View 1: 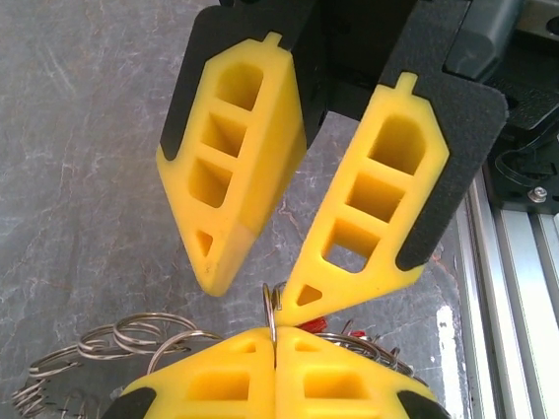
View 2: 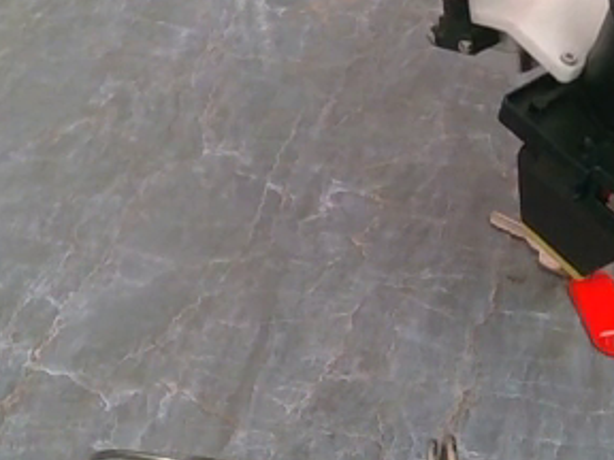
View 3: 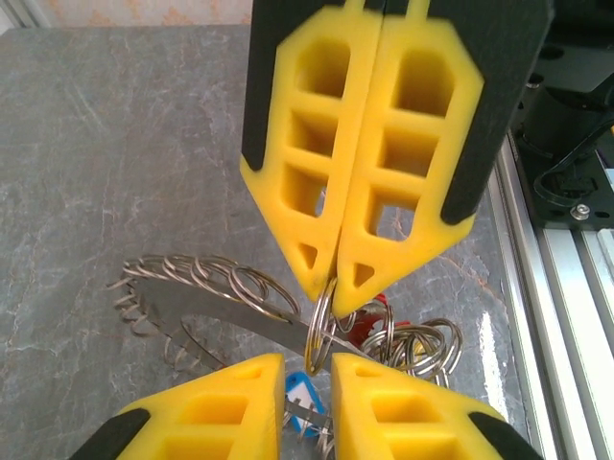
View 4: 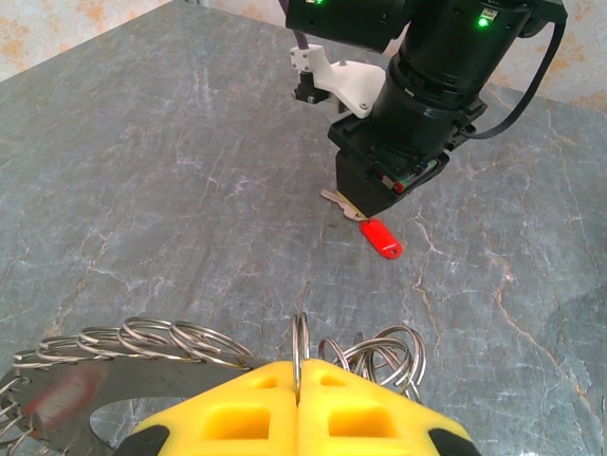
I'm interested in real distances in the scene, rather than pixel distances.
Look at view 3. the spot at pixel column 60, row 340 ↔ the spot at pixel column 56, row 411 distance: 5.3 cm
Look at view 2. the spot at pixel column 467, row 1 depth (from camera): 32.2 cm
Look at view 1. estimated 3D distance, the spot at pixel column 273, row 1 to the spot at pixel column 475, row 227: 29.6 cm
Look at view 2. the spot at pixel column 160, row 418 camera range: 33.3 cm
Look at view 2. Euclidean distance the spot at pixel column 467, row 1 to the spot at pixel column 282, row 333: 15.5 cm
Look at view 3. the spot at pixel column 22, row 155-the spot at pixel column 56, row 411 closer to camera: The spot at pixel column 56, row 411
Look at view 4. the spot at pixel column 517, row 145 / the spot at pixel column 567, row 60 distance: 19.7 cm
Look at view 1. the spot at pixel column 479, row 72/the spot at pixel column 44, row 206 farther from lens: The spot at pixel column 44, row 206
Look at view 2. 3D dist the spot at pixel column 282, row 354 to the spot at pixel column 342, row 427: 4.4 cm
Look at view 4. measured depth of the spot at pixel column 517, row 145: 48.2 cm
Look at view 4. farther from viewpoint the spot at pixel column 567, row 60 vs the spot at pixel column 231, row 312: The spot at pixel column 567, row 60
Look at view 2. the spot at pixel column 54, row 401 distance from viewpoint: 34.4 cm
